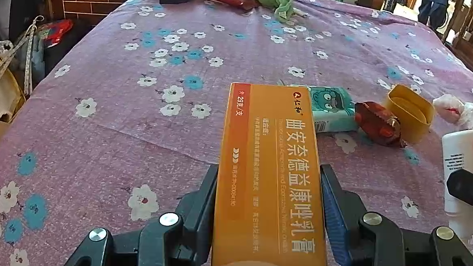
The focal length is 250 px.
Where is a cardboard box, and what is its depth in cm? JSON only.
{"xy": [269, 227], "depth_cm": 8.7}
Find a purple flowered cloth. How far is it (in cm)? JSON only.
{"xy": [118, 134], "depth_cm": 17.8}
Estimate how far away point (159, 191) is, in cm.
15.3
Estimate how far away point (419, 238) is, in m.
0.07
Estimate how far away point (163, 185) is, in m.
0.16
